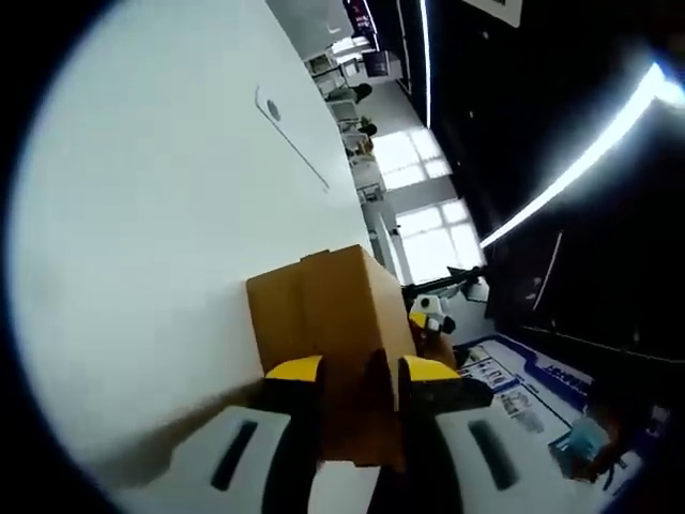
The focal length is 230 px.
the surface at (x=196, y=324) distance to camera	10.1 cm.
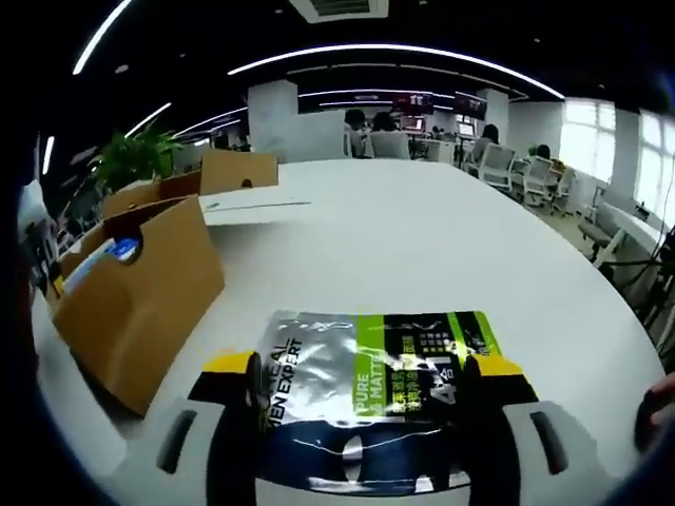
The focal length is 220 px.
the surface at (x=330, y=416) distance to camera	9.3 cm.
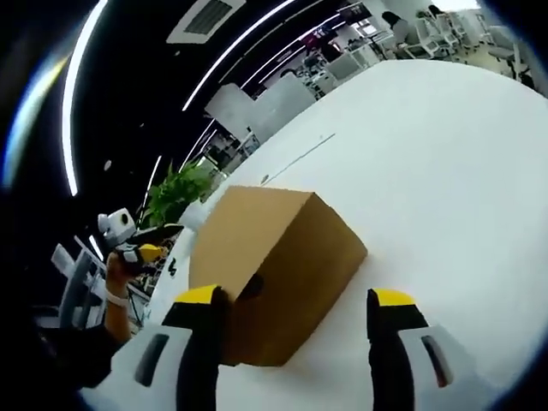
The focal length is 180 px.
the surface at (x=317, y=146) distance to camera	43.1 cm.
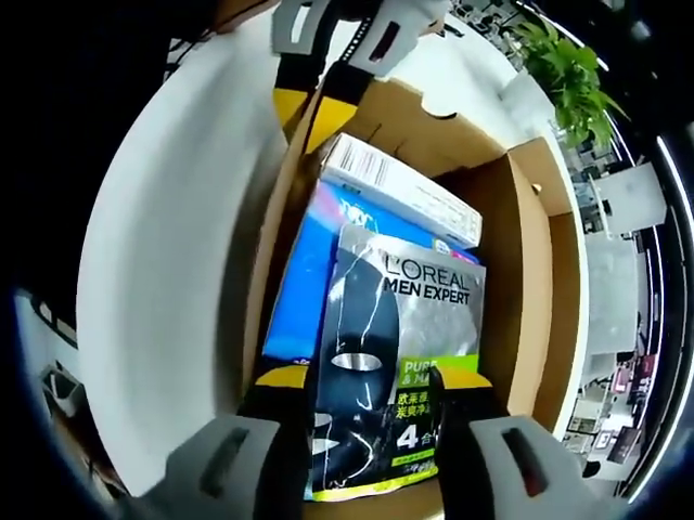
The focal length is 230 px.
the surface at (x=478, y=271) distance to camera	15.3 cm.
